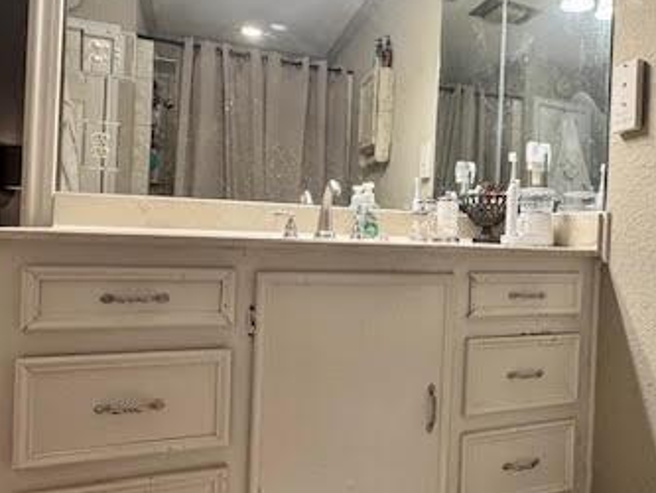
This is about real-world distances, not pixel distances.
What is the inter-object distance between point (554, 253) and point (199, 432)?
34.7 inches

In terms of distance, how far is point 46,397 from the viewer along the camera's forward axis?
3.38 feet

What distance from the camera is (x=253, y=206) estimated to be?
1.66 m

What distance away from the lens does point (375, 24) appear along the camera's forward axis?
1826mm

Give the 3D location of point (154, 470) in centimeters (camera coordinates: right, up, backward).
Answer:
(-30, -41, -108)

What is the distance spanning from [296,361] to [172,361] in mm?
228

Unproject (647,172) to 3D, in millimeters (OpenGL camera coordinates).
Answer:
(756, 175, -1198)

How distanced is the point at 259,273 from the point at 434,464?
1.93ft

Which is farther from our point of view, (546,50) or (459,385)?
(546,50)

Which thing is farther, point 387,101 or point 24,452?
point 387,101

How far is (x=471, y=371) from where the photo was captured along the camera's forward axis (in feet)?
4.11

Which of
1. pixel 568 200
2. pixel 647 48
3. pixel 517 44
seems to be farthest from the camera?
pixel 517 44

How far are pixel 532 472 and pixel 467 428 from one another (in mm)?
239

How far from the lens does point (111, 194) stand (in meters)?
1.57

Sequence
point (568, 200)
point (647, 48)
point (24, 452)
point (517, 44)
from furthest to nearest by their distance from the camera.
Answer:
1. point (517, 44)
2. point (568, 200)
3. point (647, 48)
4. point (24, 452)

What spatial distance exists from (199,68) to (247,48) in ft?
0.50

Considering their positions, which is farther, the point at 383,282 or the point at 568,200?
the point at 568,200

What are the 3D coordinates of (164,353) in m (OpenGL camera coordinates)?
(-0.28, -0.19, -1.07)

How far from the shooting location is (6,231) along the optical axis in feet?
3.28

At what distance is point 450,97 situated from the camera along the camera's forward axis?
1886 mm

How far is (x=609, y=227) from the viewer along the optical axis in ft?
4.32

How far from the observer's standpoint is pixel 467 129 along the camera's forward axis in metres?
1.88

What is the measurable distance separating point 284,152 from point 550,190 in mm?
814
